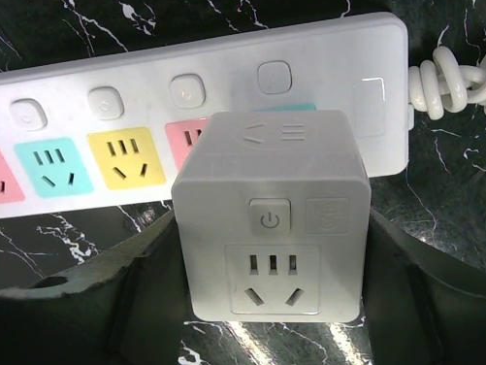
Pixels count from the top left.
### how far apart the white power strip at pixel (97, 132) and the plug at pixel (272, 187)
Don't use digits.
twelve centimetres

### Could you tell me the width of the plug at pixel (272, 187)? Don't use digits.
six centimetres

